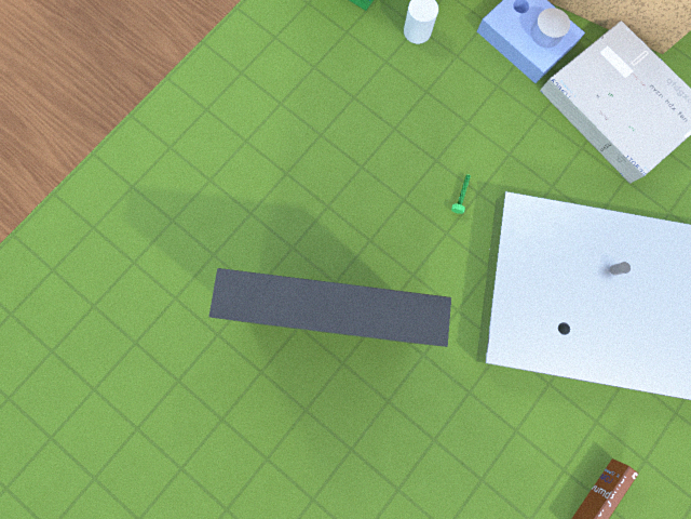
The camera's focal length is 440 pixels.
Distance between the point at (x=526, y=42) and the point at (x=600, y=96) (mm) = 71
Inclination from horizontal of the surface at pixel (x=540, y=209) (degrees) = 0
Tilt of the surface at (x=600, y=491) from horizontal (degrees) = 90
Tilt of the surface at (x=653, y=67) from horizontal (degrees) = 0
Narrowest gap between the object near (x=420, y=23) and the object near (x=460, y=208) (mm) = 119
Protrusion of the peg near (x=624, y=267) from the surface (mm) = 10
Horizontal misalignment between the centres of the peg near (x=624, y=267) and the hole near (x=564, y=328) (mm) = 58
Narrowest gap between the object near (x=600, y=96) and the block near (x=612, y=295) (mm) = 32
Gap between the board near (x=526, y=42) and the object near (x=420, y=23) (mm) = 38
